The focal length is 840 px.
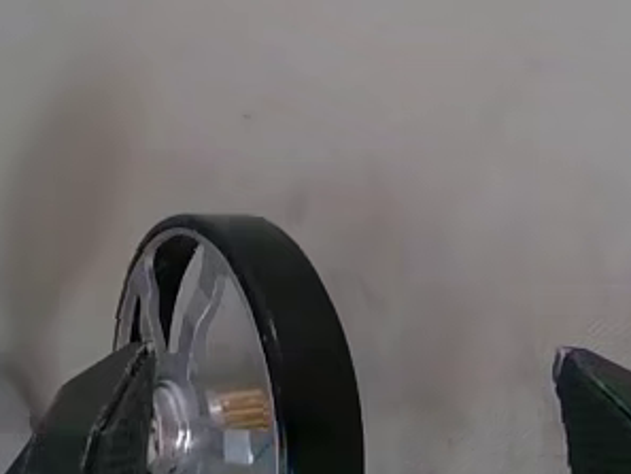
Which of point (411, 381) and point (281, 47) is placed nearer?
point (411, 381)

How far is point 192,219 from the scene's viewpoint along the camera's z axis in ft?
0.51

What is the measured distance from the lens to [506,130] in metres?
0.15

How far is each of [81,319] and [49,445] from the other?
6.30 inches

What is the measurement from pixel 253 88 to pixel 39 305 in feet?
0.35

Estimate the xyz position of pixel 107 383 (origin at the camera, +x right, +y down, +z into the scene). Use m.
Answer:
(-0.024, 0.017, 0.093)

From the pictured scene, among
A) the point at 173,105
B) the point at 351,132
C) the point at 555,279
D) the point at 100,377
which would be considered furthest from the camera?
the point at 173,105

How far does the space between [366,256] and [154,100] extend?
0.10 m

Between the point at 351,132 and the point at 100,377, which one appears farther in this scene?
the point at 351,132

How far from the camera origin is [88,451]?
0.261 ft

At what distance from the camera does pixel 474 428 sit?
13.7cm

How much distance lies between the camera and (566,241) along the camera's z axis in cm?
13.3

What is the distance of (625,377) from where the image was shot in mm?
95

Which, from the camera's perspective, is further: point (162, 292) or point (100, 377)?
point (162, 292)

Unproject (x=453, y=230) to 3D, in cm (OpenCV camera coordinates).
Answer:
(2.4, -0.1, 14.9)

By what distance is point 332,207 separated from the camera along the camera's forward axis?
17.2 cm

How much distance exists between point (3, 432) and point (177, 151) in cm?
9.8

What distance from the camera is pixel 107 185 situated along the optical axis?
0.24 metres

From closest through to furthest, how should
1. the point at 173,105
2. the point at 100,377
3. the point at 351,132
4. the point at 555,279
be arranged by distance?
the point at 100,377 < the point at 555,279 < the point at 351,132 < the point at 173,105

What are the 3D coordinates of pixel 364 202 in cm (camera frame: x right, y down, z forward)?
(0.9, -0.7, 16.6)

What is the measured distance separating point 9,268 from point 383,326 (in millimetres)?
170

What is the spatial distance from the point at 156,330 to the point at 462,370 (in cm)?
6.5

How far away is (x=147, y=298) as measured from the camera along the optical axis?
173mm
